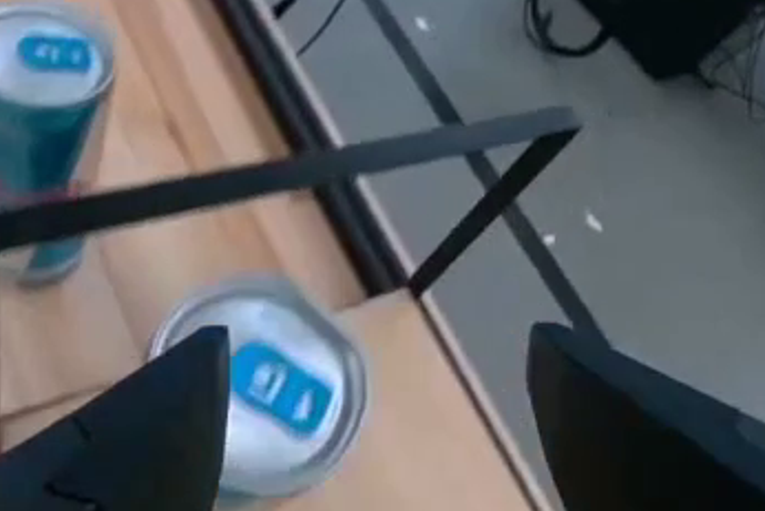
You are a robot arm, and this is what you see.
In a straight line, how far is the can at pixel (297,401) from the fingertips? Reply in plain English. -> Distance from the claw tips to the can at pixel (297,401) is estimated at 66 millimeters.
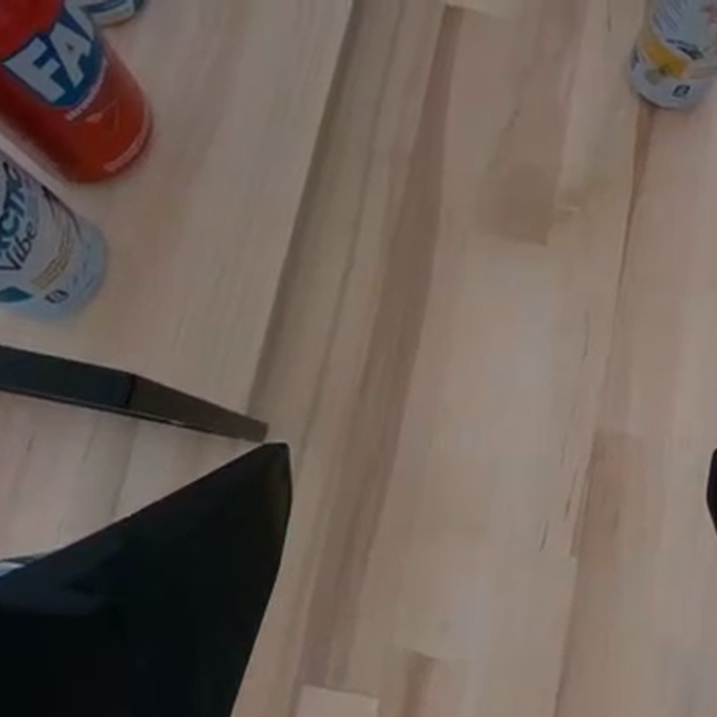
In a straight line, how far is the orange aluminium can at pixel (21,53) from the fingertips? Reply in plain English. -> Distance from the claw tips to the orange aluminium can at pixel (21,53) is estimated at 265 millimeters.
